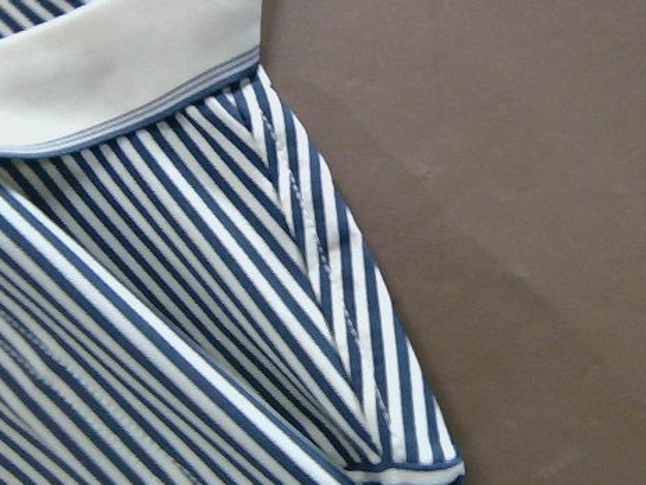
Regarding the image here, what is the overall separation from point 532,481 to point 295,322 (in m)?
0.08

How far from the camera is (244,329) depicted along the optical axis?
0.18 metres

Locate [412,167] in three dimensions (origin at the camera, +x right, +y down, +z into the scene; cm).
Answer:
(2.7, -2.2, 19.0)

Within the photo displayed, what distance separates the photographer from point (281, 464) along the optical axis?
0.17m

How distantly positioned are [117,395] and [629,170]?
0.511ft

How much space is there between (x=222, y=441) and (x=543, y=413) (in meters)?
0.09

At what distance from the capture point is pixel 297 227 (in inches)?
7.23

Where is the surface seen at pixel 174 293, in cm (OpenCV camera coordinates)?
(-4.2, 1.4, 18.6)

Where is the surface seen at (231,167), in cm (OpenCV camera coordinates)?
(-2.6, -2.2, 18.8)

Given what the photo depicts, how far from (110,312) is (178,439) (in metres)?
0.04

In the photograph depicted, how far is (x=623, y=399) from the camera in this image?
182mm

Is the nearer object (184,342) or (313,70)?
(184,342)

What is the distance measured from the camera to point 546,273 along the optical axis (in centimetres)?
18.5

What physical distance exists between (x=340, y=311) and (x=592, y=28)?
0.363ft

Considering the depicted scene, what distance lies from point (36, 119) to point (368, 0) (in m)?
0.10

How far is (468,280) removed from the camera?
0.617ft

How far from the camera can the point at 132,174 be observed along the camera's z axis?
18.7 centimetres

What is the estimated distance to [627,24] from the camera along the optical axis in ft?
0.60

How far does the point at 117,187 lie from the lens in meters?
0.19
